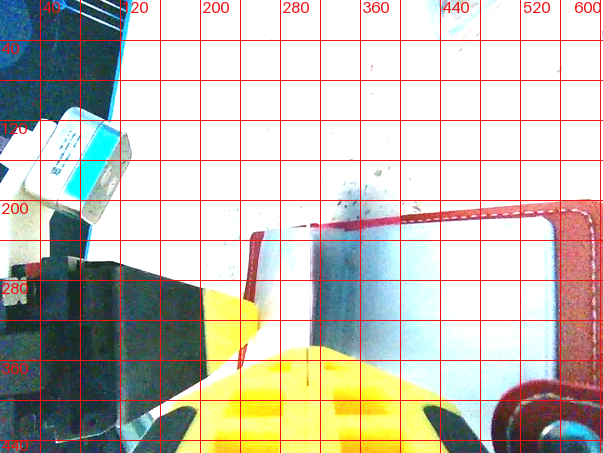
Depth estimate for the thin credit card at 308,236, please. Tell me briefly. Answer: Estimated at 148 mm.
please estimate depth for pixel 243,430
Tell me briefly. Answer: 58 mm.
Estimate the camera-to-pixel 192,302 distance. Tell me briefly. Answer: Looks like 151 mm.
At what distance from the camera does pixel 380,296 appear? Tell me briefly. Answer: 129 mm, roughly.
